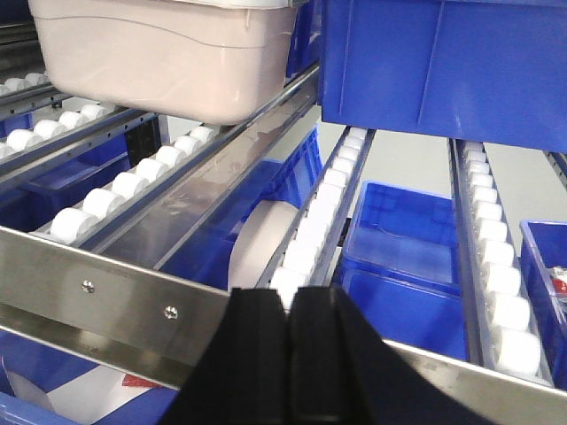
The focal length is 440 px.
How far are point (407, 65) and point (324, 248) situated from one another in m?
0.289

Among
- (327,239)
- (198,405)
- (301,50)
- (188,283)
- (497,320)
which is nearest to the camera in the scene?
(198,405)

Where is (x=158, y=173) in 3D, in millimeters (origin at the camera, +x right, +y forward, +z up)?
(-116, 413, 24)

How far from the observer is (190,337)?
0.868 ft

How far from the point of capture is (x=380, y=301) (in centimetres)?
88.6

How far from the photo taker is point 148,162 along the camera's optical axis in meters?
0.418

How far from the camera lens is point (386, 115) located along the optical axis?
1.863 ft

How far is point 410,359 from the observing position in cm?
23.1

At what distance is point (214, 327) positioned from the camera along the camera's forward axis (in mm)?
256

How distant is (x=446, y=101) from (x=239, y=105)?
25.3cm

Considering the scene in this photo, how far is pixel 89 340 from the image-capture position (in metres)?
0.340

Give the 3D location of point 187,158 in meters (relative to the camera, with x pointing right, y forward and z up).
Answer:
(-0.098, 0.454, 0.041)

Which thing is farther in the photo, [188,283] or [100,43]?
[100,43]

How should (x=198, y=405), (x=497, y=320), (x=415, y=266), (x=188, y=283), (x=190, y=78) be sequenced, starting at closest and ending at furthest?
(x=198, y=405) → (x=188, y=283) → (x=497, y=320) → (x=190, y=78) → (x=415, y=266)

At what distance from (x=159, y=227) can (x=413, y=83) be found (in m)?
0.372

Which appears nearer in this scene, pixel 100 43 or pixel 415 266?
pixel 100 43

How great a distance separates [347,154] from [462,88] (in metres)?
0.162

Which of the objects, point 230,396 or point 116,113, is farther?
point 116,113

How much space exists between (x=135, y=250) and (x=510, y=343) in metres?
0.240

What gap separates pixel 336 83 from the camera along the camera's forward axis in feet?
1.855

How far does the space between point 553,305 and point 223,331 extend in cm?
94.1

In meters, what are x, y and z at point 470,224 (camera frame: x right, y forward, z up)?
(0.176, 0.414, -0.024)

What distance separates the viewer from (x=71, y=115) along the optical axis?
0.513 meters
